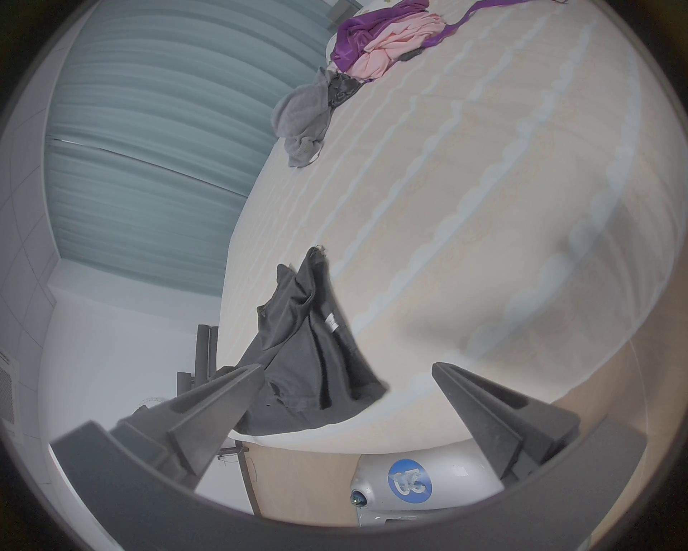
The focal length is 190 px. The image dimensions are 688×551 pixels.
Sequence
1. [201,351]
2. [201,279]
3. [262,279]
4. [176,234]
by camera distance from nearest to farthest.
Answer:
[262,279]
[176,234]
[201,351]
[201,279]

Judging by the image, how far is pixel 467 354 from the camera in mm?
101

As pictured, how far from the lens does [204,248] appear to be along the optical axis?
177.1 cm

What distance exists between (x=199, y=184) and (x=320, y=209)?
1710mm

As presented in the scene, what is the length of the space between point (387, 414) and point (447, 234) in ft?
0.50

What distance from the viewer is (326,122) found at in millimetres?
374

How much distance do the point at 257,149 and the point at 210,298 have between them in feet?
6.86

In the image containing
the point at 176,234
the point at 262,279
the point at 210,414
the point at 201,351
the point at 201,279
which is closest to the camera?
the point at 210,414

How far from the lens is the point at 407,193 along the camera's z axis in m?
0.17

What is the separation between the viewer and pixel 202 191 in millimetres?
1323

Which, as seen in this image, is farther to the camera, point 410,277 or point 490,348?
point 410,277

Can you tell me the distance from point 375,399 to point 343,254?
0.15 metres

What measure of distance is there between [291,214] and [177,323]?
102.41 inches

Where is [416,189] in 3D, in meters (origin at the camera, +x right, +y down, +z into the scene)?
(0.068, -0.080, 0.157)

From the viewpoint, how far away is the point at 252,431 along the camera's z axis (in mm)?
316

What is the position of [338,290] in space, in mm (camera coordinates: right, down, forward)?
(-6, 17, 214)

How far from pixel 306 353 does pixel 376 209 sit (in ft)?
0.61

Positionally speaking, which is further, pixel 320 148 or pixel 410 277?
pixel 320 148

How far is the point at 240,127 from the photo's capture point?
1066mm

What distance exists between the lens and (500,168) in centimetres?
10.0

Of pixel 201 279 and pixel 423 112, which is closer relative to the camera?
pixel 423 112

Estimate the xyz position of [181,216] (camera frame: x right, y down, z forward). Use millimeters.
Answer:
(-1571, -574, 1400)

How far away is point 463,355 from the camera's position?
10.3 cm
